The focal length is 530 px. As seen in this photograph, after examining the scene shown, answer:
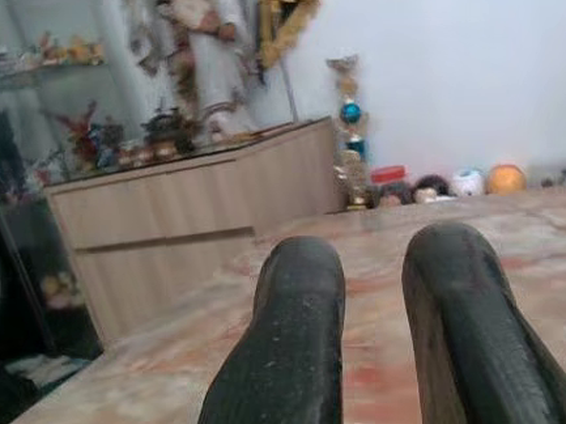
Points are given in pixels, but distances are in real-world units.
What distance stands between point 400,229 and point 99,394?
1.654 ft

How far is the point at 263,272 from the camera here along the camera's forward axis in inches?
4.03

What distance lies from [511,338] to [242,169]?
108.5 cm

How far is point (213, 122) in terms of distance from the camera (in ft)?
4.78

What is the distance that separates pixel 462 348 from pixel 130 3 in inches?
62.30

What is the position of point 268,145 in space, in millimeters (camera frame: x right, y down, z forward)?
(-31, -154, 1249)

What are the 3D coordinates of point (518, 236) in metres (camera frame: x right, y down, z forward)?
(0.322, 0.032, 0.693)

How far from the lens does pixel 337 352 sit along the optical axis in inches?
2.78

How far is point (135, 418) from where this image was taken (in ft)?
1.59

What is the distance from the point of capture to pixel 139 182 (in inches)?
49.12

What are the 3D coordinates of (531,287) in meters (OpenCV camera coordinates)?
(0.263, 0.079, 0.532)

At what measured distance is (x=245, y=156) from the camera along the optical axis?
1.16 metres

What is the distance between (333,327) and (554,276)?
552 millimetres

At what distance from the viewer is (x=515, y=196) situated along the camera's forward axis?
2.898 feet

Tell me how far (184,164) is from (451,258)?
112.5 cm

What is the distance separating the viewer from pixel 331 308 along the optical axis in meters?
0.08

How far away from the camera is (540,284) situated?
21.02 inches
